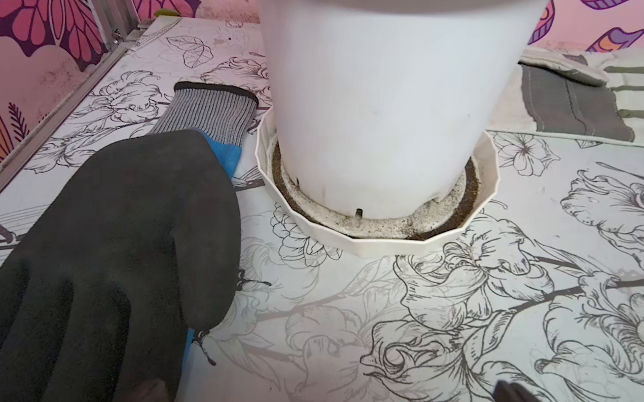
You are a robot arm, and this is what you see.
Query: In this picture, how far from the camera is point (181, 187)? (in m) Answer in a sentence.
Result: Point (181, 187) has a depth from the camera of 0.197 metres.
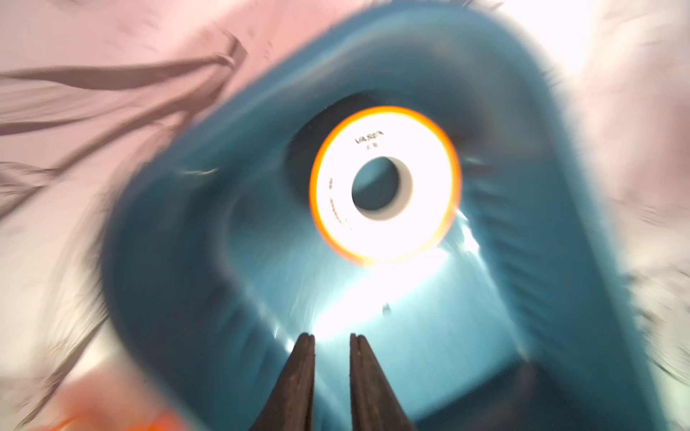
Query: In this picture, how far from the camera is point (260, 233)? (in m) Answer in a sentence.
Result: Point (260, 233) has a depth from the camera of 0.137 metres.
